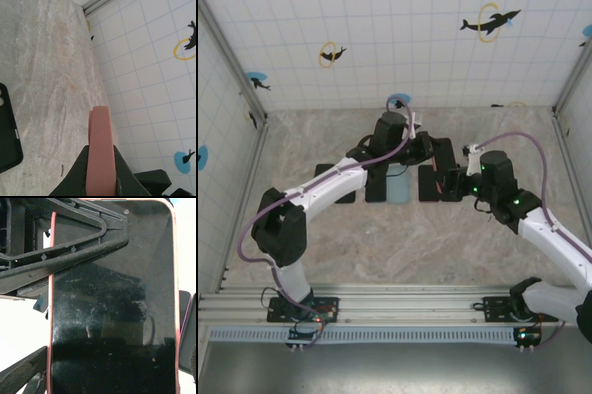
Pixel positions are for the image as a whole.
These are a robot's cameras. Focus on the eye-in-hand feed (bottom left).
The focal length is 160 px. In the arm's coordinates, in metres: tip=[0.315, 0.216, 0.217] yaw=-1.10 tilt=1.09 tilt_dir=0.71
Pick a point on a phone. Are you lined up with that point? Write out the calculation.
Phone: at (112, 300)
Where the gripper would land if it went straight down: (121, 354)
Error right in the image ≈ 0.005 m (measured in the arm's xy plane; from this camera angle, the point appears left of the landing spot)
Error up in the image ≈ 0.025 m
Image right, in the arm's axes = (cos(yaw), sin(yaw)) = (cos(-1.10), sin(-1.10)) = (0.454, -0.891)
Image up, in the arm's axes = (-sin(yaw), cos(yaw)) = (0.891, 0.454)
Move = error right × image right + error up × image up = 0.005 × (0.454, -0.891) + 0.025 × (0.891, 0.454) = (0.025, 0.007) m
New position = tip + move = (0.315, 0.216) + (0.025, 0.007) = (0.340, 0.223) m
Distance to move = √(0.025² + 0.007²) = 0.026 m
Lined up (within 0.02 m)? 0.026 ≥ 0.02, so no
